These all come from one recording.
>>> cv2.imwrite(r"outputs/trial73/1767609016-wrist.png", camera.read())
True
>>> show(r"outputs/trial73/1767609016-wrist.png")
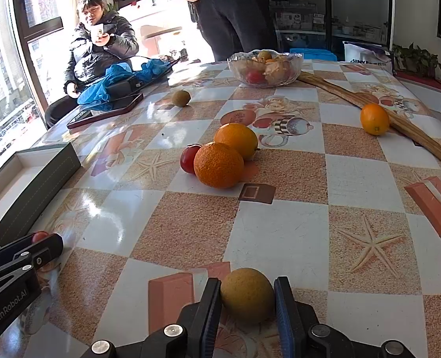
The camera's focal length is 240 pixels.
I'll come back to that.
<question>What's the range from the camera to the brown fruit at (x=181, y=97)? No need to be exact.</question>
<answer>342 mm</answer>
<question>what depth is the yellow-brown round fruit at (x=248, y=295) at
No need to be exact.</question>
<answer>96 mm</answer>
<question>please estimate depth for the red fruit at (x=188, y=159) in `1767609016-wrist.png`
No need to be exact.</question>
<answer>200 mm</answer>
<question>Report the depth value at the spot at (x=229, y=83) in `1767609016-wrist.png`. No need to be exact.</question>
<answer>414 mm</answer>
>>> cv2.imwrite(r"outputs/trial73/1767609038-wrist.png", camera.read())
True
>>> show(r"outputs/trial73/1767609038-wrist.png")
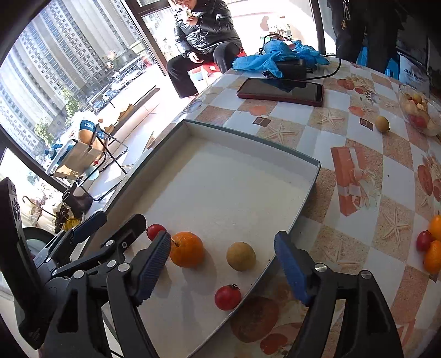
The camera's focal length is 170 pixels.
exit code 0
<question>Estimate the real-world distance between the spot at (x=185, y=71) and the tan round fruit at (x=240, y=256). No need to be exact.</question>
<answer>1446 mm</answer>
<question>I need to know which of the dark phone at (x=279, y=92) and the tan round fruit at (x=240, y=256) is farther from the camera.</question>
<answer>The dark phone</answer>
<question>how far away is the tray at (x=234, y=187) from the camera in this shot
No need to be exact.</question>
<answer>198 mm</answer>
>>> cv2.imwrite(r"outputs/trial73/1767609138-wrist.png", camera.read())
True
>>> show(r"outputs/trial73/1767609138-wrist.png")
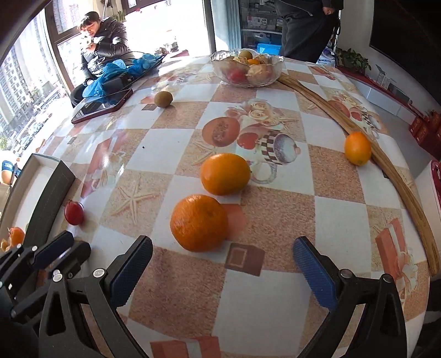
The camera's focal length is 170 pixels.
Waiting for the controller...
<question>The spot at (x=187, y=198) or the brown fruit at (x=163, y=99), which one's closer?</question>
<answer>The spot at (x=187, y=198)</answer>
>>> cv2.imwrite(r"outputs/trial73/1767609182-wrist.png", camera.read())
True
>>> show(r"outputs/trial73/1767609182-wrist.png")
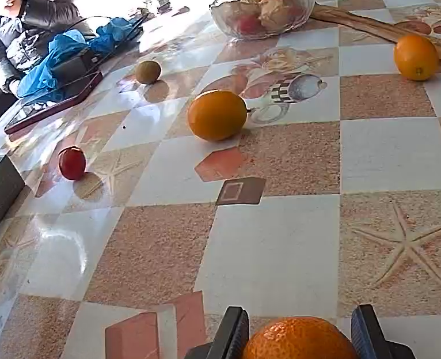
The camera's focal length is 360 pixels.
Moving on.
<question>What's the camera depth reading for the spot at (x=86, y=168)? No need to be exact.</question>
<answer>276 mm</answer>
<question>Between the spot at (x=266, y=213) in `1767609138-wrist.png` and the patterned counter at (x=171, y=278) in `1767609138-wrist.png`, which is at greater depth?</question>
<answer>The spot at (x=266, y=213) in `1767609138-wrist.png`</answer>
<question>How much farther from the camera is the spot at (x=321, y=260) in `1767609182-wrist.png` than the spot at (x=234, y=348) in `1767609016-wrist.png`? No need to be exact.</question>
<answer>46 mm</answer>
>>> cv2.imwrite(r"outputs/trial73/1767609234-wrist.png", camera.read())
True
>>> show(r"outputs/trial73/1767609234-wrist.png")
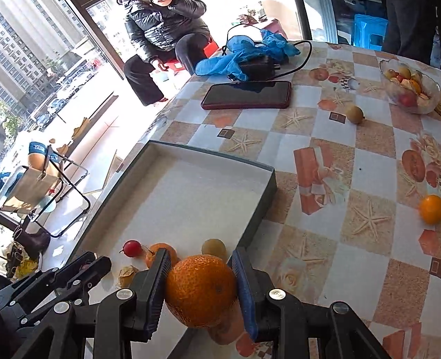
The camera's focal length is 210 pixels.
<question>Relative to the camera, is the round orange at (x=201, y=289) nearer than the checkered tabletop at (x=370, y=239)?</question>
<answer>Yes</answer>
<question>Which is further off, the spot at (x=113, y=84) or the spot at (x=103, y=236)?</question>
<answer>The spot at (x=113, y=84)</answer>
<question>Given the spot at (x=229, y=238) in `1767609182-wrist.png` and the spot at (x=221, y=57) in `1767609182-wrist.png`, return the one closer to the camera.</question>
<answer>The spot at (x=229, y=238) in `1767609182-wrist.png`</answer>
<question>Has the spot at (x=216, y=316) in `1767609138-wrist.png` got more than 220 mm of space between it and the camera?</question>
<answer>No</answer>
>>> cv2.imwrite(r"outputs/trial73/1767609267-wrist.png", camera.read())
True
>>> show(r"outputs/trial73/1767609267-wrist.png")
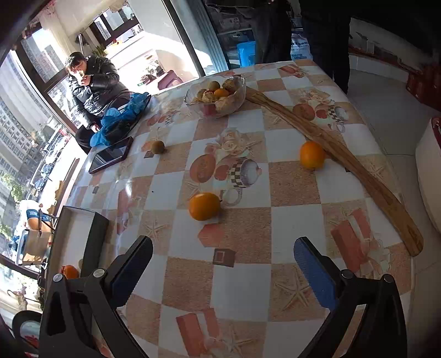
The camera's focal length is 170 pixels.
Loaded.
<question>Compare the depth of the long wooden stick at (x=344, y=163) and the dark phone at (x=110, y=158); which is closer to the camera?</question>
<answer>The long wooden stick</answer>
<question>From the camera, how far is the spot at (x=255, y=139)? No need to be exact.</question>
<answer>254 mm</answer>
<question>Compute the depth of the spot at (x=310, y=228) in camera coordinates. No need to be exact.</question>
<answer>168 mm</answer>
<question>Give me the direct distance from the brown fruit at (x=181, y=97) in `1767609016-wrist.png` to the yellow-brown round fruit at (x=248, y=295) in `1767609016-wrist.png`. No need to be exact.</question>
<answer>307 mm</answer>
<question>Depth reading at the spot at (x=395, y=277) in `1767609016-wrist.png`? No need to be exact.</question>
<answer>106 mm</answer>
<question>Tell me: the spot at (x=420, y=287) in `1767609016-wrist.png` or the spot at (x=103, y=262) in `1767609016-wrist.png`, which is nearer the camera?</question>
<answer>The spot at (x=420, y=287) in `1767609016-wrist.png`</answer>
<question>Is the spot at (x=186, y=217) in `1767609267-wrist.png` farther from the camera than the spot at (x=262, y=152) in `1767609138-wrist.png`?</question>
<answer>Yes</answer>
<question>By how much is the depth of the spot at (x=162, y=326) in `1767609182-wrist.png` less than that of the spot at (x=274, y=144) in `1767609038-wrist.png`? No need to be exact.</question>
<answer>28 mm</answer>
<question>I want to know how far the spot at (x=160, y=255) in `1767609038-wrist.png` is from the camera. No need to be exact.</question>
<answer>90 mm</answer>
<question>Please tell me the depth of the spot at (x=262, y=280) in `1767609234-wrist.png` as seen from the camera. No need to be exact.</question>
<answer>85 mm</answer>
